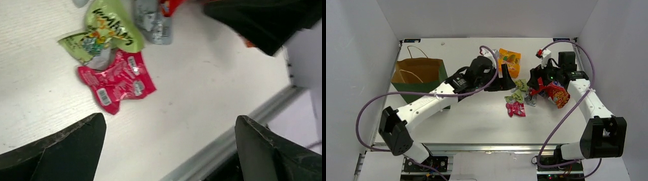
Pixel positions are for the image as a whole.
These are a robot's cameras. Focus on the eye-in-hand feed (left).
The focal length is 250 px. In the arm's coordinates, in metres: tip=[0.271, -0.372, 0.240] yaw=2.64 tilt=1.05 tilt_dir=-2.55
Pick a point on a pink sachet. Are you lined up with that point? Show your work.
Pink sachet: at (115, 80)
Going straight down, the gripper lands at: (68, 104)
Gap right in the picture ≈ 0.056 m
Gap up in the picture ≈ 0.032 m
Picture right, in the arm's axes = (cos(yaw), sin(yaw)) = (cos(2.64), sin(2.64)) = (-0.877, 0.481)
Picture up, in the arm's axes = (-sin(yaw), cos(yaw)) = (-0.481, -0.877)
Move = gap right · picture right + gap up · picture up = 0.056 · (-0.877, 0.481) + 0.032 · (-0.481, -0.877) = (-0.065, -0.001) m
New position = tip + move = (0.271, -0.372) + (-0.065, -0.001) = (0.206, -0.373) m
Distance to move = √((-0.065)² + (-0.001)²) = 0.065 m
Lined up (within 0.02 m)? 0.065 ≥ 0.02, so no
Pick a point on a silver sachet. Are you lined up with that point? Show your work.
Silver sachet: at (147, 15)
Going straight down, the gripper lands at: (68, 104)
Gap right in the picture ≈ 0.089 m
Gap up in the picture ≈ 0.118 m
Picture right, in the arm's axes = (cos(yaw), sin(yaw)) = (cos(2.64), sin(2.64)) = (-0.877, 0.481)
Picture up, in the arm's axes = (-sin(yaw), cos(yaw)) = (-0.481, -0.877)
Move = gap right · picture right + gap up · picture up = 0.089 · (-0.877, 0.481) + 0.118 · (-0.481, -0.877) = (-0.135, -0.061) m
New position = tip + move = (0.271, -0.372) + (-0.135, -0.061) = (0.136, -0.433) m
Distance to move = √((-0.135)² + (-0.061)²) = 0.148 m
Lined up (within 0.02 m)? 0.148 ≥ 0.02, so no
